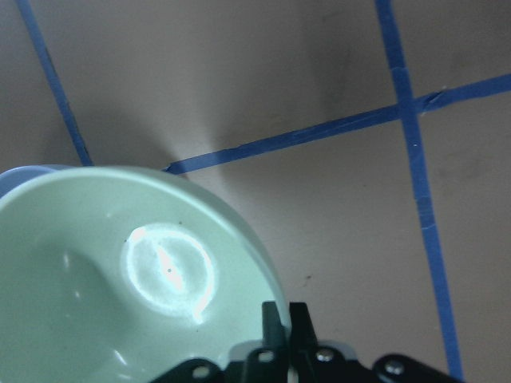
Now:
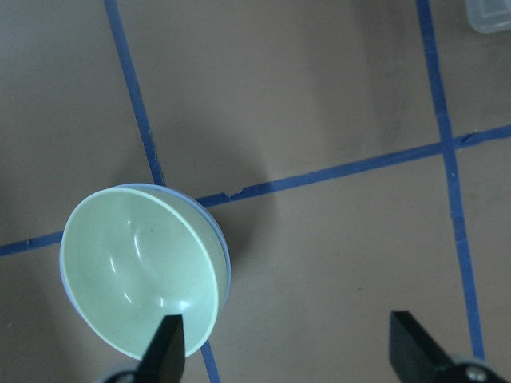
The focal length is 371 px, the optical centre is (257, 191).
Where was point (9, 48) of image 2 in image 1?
out of view
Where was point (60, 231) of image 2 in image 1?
hidden
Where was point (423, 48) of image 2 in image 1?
out of view
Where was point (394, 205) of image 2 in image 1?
[342, 183]
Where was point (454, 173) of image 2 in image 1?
[417, 143]
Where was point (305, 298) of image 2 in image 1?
hidden
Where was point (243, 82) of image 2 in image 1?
[156, 40]
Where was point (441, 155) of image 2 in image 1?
[399, 120]
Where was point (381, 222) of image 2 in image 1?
[327, 203]
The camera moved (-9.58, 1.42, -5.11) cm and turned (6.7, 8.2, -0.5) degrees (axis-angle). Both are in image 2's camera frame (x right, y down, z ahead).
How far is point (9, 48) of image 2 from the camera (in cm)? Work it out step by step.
Match in image 1: out of view, so can't triangulate
Depth: about 32.0 cm
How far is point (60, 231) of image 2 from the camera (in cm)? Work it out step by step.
Match in image 1: hidden, so can't triangulate
Depth: about 34.9 cm
